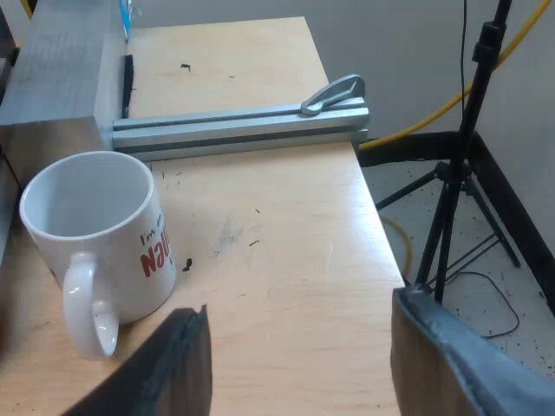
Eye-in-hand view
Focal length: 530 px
- How long does the white mug at column 91, row 212 measure from end to end? Roughly is fine. Write numbers in words.
- twelve centimetres
